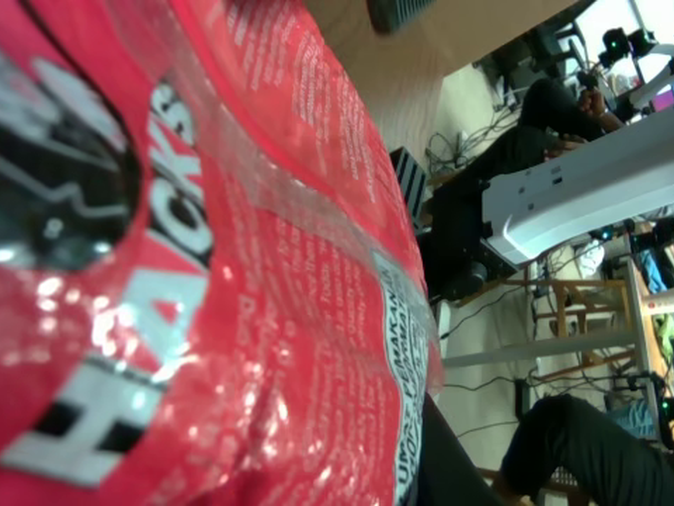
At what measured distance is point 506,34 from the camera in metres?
0.826

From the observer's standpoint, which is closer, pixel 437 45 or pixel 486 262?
pixel 486 262

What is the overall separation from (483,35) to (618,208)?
660 millimetres

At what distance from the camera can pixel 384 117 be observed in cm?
64.2

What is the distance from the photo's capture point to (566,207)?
318 mm

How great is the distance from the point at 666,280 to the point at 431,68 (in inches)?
55.19

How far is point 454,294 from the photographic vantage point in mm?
395

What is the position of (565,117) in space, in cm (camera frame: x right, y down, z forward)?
(92.6, -55.0, 177.5)

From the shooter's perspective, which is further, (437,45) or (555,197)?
(437,45)

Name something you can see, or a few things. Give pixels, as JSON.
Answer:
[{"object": "bag", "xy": [131, 281]}]

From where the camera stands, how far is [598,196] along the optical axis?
30.3 cm

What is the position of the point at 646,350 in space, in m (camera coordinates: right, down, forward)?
(0.907, 0.286, 1.258)

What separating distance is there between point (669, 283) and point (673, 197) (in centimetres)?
171.8

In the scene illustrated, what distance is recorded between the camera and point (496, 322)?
231.3 cm

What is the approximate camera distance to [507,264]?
1.222 feet

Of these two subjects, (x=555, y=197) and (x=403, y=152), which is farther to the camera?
(x=403, y=152)

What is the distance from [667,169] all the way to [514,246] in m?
0.117

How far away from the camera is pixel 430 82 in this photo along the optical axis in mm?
796
